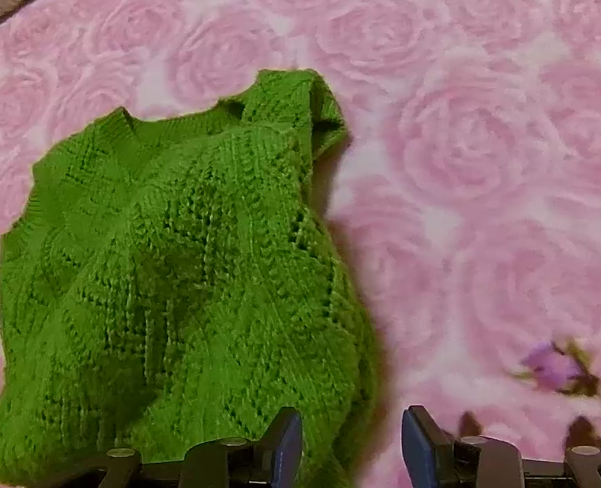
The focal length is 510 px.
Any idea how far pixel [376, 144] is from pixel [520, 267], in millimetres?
145 millimetres

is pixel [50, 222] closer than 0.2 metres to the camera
No

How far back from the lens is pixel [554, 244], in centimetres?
30.9 centimetres

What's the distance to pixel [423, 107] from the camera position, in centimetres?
38.5 centimetres

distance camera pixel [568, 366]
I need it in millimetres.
275 millimetres

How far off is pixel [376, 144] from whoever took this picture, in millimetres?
384 millimetres

